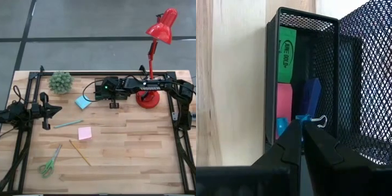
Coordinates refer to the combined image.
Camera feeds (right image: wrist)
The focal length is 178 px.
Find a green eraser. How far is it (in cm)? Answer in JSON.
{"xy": [286, 54], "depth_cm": 15.7}
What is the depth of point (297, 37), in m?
0.17
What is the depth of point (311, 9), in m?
0.18
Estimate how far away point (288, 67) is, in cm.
15.9
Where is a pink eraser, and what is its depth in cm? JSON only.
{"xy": [284, 101], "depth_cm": 15.7}
